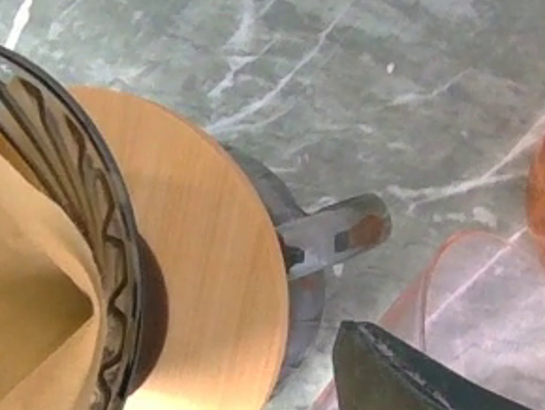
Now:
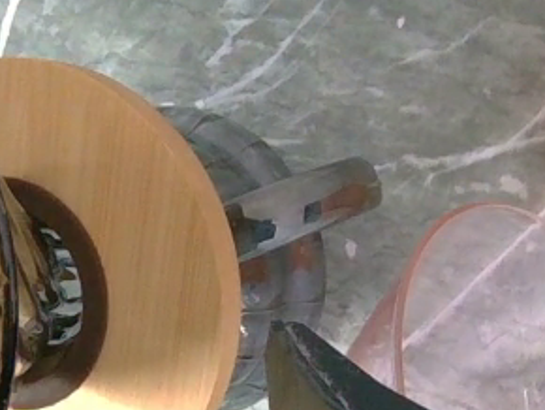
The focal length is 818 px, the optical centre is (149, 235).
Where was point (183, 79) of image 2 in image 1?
[185, 108]
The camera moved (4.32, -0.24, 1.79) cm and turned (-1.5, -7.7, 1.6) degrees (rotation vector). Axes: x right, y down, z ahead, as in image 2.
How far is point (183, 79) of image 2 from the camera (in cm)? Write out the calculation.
Match in image 1: (185, 108)
Lens distortion: small
Corrected for the turn = (185, 108) rotated by (1.5, 7.7, -1.6) degrees = (293, 81)
Parallax in x = 293 − 183 = 110 px
Pixels from centre = 293 − 149 = 144 px
Depth = (focal length × move right − pixels from centre × move ahead) ÷ parallax = (818 × 4.32 − 144 × 1.79) ÷ 110 = (3533.76 − 257.76) ÷ 110 = 3276 ÷ 110 = 29.8 cm
